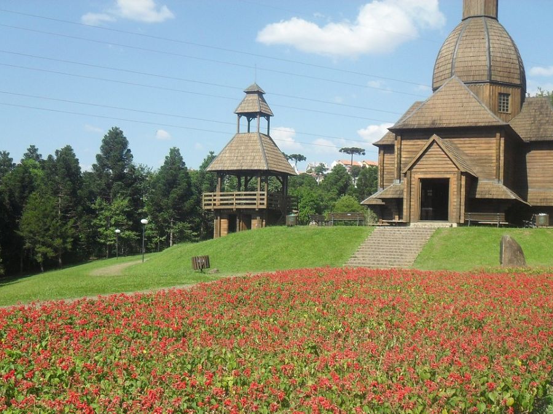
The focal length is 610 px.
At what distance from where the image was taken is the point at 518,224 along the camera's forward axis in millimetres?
41107

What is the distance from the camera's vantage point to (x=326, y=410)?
6502 millimetres

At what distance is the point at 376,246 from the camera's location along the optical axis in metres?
30.9

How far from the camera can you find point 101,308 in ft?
43.0

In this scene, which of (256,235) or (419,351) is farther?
(256,235)

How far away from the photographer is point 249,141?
4614 cm

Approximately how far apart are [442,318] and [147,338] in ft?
18.8

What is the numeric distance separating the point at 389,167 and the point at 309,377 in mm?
36390

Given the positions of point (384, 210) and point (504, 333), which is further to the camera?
point (384, 210)

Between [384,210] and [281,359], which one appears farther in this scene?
[384,210]

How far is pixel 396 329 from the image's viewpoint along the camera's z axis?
36.3 ft

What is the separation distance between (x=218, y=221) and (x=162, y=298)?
30.6m

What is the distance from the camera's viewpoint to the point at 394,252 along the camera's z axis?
29.8 meters

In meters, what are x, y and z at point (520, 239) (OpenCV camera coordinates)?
(12.01, 1.60, 29.91)

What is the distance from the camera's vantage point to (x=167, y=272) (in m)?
29.7

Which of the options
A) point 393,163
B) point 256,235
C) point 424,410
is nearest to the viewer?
point 424,410

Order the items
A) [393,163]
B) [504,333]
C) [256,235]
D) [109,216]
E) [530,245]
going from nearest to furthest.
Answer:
[504,333]
[530,245]
[256,235]
[393,163]
[109,216]

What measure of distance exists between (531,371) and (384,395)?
2551 mm

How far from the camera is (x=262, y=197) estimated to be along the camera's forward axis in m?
43.1

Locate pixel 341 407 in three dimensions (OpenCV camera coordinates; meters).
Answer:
(0.72, 2.21, 6.67)

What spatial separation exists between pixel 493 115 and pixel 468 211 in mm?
5905

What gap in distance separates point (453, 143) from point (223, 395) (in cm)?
3257

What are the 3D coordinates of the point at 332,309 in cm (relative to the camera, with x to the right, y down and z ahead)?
(123, 225, 1329)
